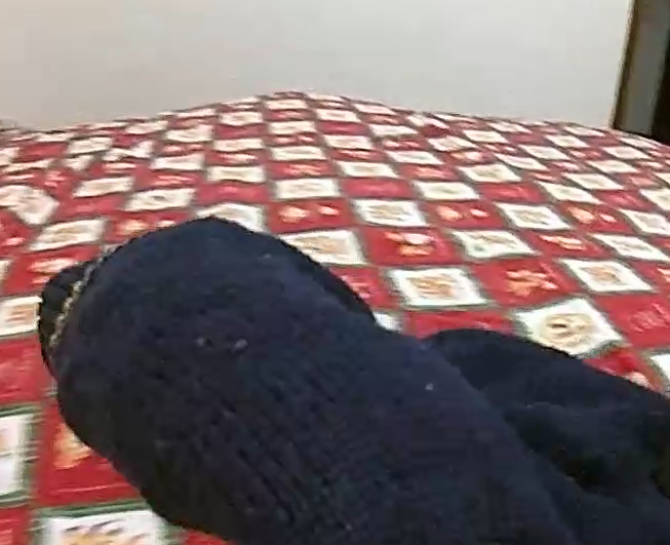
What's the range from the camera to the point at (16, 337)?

About 48.8 cm from the camera.

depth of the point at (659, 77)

Maybe 391.2 cm.

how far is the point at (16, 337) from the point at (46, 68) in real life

Estimated: 153.9 cm.

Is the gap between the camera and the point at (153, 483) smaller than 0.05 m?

no

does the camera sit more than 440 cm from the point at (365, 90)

no

